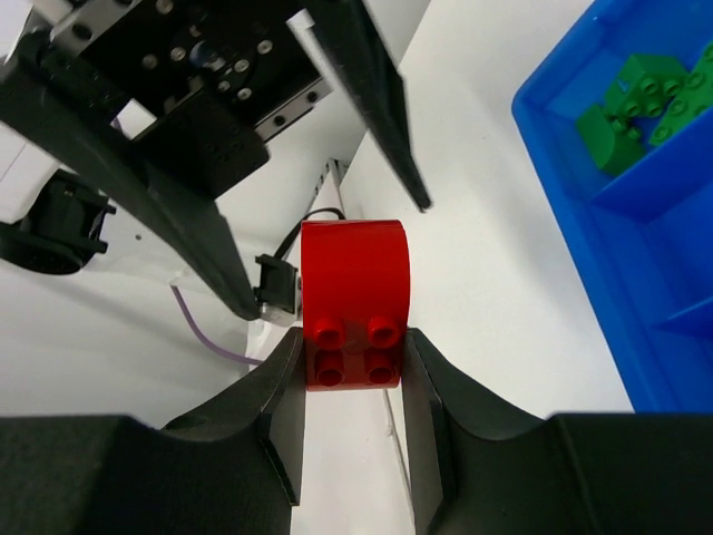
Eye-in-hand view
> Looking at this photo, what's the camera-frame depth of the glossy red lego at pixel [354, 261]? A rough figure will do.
5 in.
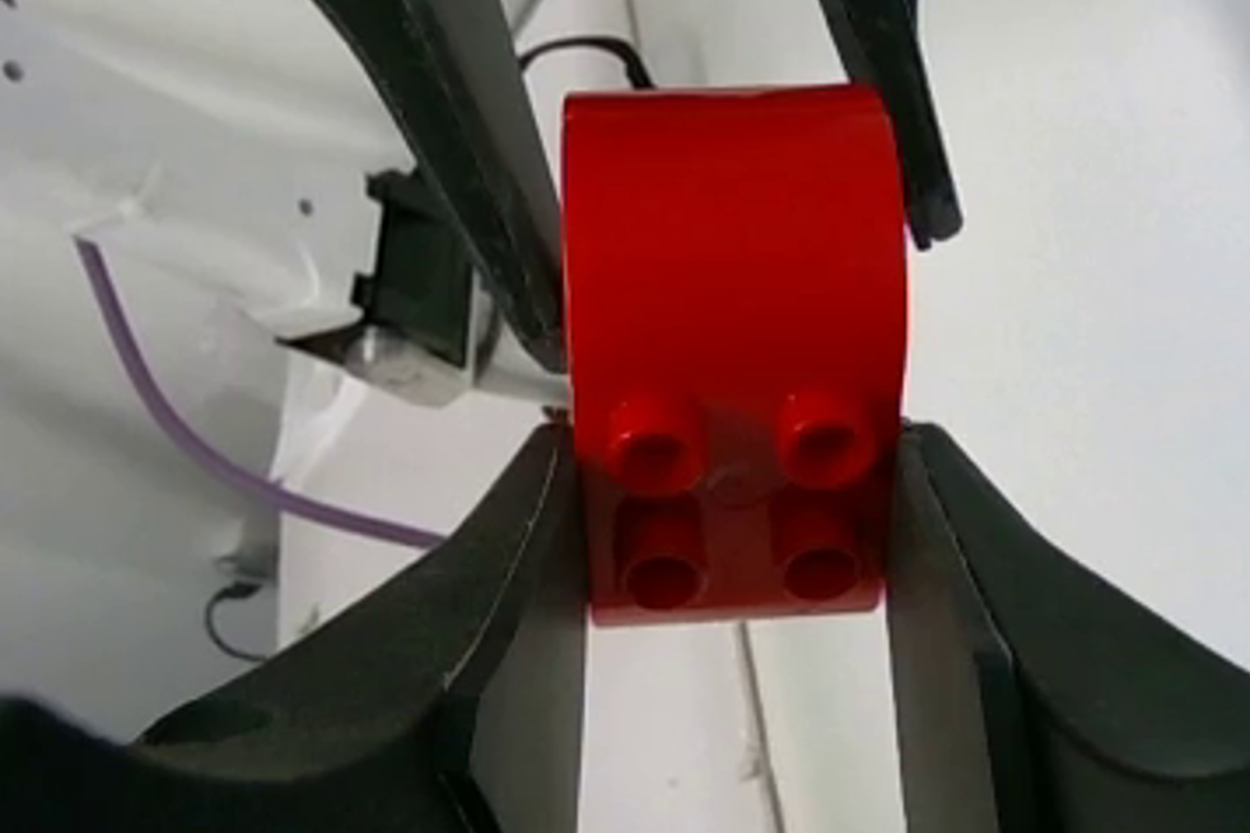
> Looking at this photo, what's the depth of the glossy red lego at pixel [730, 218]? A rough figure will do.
5 in.
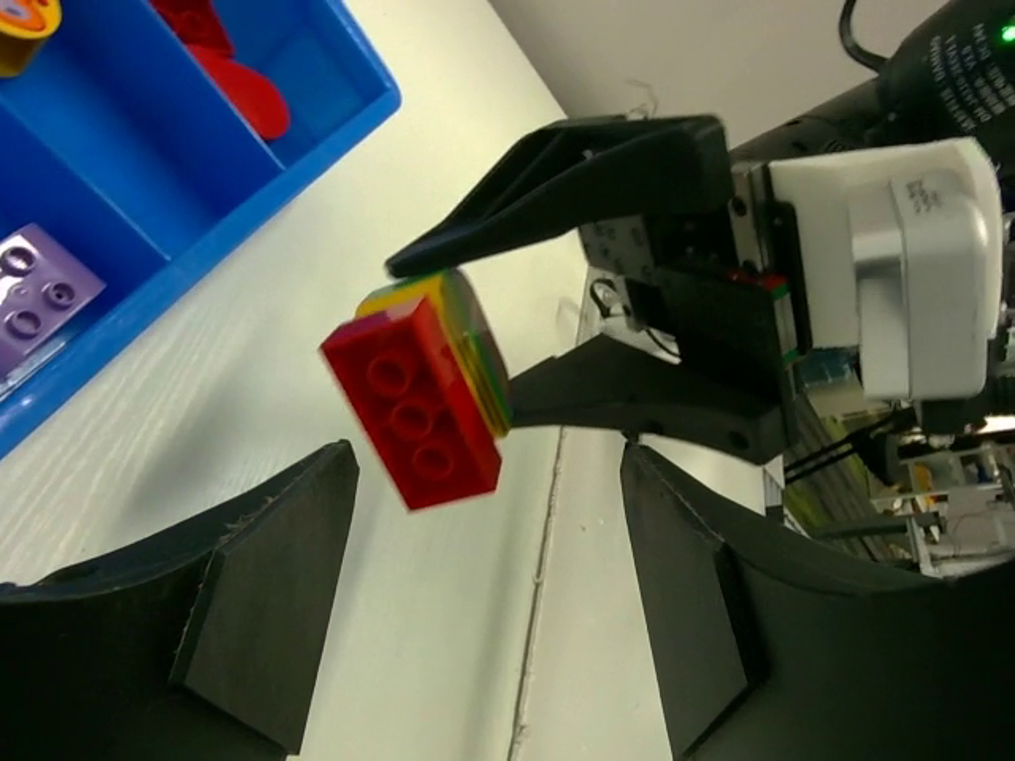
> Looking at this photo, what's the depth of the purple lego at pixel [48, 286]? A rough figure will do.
9 in.
